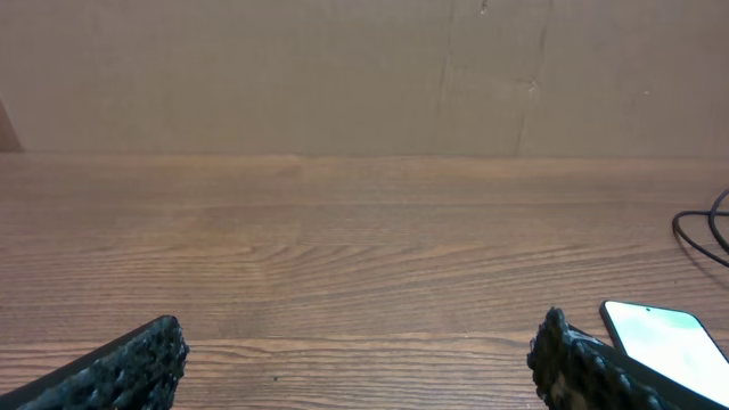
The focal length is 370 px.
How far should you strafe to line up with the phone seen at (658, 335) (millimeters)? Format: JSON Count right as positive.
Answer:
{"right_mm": 243}
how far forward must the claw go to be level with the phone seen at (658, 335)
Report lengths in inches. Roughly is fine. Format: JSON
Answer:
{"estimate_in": 6}
